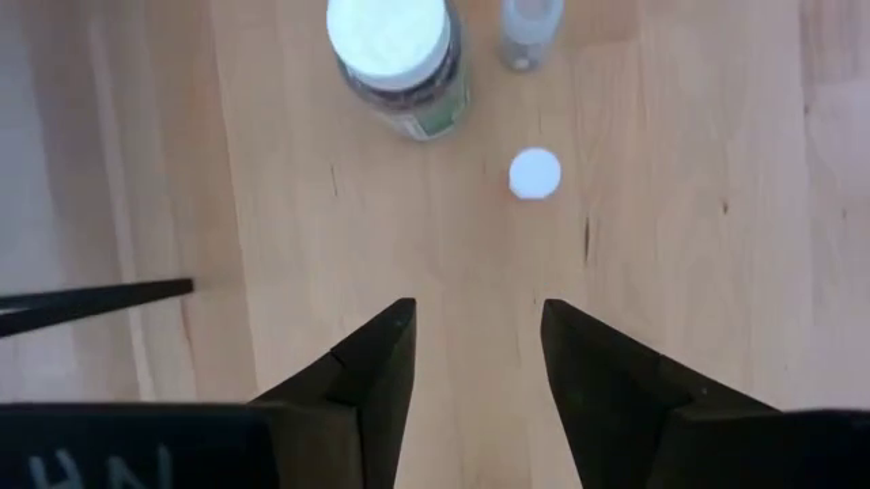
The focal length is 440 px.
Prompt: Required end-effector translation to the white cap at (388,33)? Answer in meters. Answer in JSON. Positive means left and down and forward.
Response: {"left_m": 0.03, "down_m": -0.08, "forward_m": 0.10}

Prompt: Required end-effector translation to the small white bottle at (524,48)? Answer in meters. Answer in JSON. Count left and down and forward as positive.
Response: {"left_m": -0.04, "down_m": -0.08, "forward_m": 0.17}

